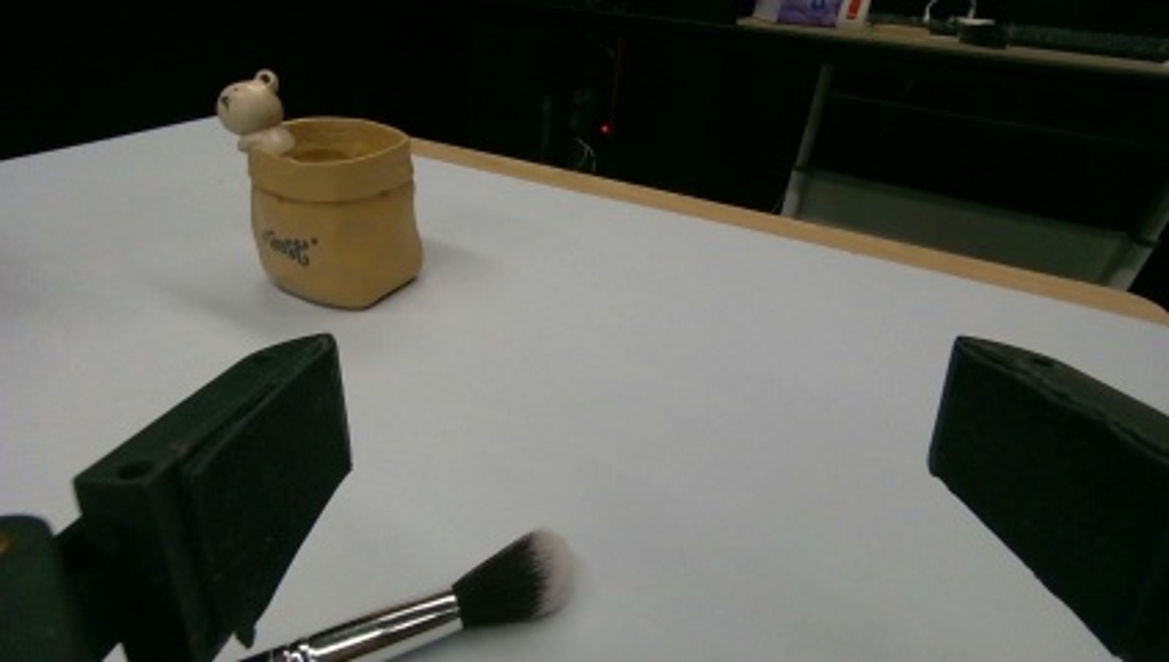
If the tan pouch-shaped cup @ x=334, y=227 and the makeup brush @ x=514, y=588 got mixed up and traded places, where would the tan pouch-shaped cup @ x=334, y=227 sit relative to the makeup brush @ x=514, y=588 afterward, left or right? right
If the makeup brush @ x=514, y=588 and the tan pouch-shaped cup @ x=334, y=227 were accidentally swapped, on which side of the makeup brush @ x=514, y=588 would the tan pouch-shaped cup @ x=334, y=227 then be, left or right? right
